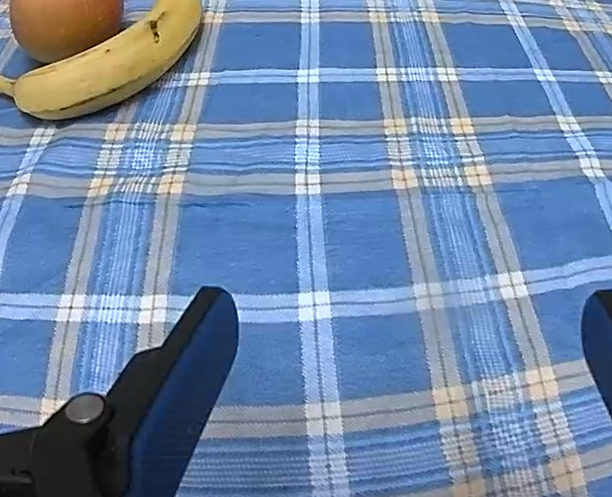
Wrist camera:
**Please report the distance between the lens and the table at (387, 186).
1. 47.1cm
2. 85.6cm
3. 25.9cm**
3

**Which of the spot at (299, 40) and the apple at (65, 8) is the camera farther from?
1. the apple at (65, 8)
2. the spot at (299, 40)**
2

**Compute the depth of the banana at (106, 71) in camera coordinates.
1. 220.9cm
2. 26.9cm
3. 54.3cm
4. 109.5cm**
2

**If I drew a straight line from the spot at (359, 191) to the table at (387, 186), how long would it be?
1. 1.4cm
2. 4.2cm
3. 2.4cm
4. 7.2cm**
1

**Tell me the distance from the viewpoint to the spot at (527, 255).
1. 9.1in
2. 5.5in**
1

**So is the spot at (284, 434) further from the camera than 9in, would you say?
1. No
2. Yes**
1

